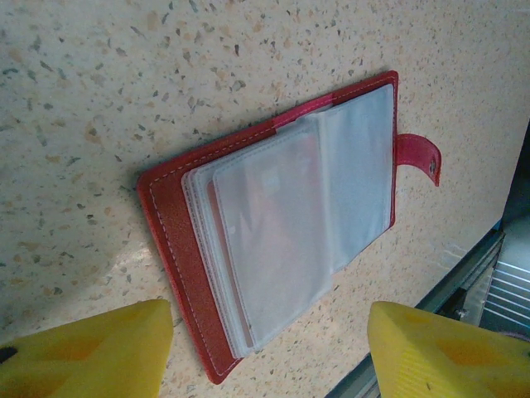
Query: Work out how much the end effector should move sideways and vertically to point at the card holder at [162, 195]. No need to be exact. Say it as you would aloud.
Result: Left three centimetres; up three centimetres.
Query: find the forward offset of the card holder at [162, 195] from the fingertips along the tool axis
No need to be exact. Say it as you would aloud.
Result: Two centimetres.
